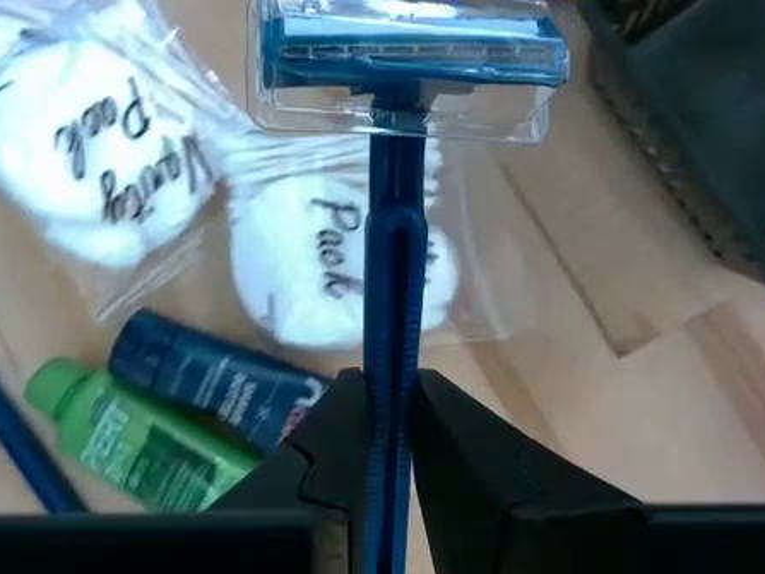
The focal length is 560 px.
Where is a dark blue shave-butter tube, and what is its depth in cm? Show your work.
Location: (183, 365)
Endpoints: (202, 412), (229, 343)
Span in the image = √((229 − 202)² + (412 − 343)²) = 74 px
Real span ≈ 2.6 cm
Depth = focal length × real span ÷ span in the image = 560 × 2.6 ÷ 74 = 19.7 cm
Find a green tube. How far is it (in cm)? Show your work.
Location: (149, 451)
Endpoints: (108, 480), (154, 404)
Span in the image = √((154 − 108)² + (480 − 404)²) = 89 px
Real span ≈ 3.1 cm
Depth = focal length × real span ÷ span in the image = 560 × 3.1 ÷ 89 = 19.5 cm
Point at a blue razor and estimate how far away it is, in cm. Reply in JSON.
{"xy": [408, 52], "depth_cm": 7.0}
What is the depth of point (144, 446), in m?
0.197
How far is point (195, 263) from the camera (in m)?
0.217
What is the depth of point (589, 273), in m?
0.199
